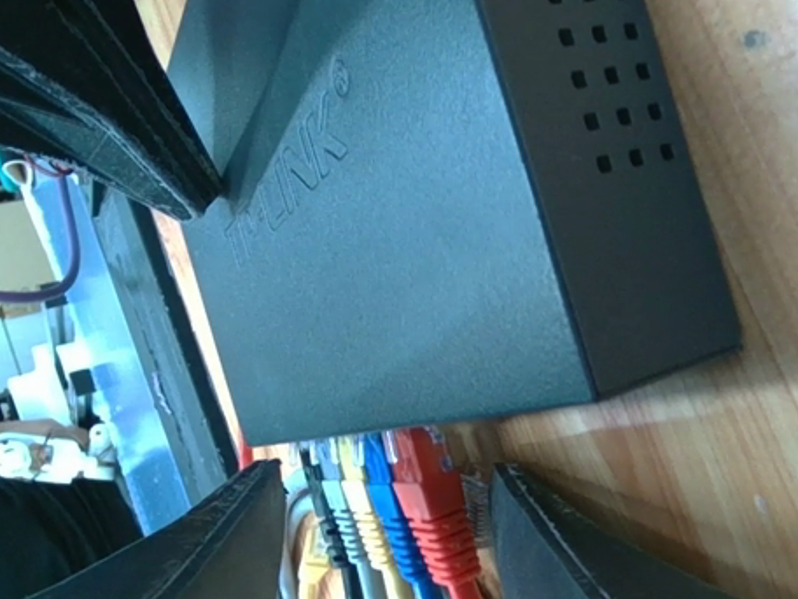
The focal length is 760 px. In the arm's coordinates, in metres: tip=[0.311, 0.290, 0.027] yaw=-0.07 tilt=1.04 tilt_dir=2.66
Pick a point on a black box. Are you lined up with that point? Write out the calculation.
Black box: at (452, 239)
Going straight down, the gripper lands at: (404, 476)
Offset right in the image: about 0.027 m
Offset up in the image: about 0.058 m
Image right, in the arm's axes = (cos(yaw), sin(yaw)) = (cos(-0.07), sin(-0.07)) = (0.998, -0.070)
Image up, in the arm's axes = (-sin(yaw), cos(yaw)) = (0.070, 0.998)
Move = offset right * image right + offset up * image up = 0.027 * (0.998, -0.070) + 0.058 * (0.070, 0.998) = (0.031, 0.056) m
Goal = tip + move = (0.311, 0.290) + (0.031, 0.056) = (0.342, 0.346) m
Distance to move = sqrt(0.031^2 + 0.056^2) = 0.064 m
Lined up (within 0.02 m)? 0.064 >= 0.02, so no
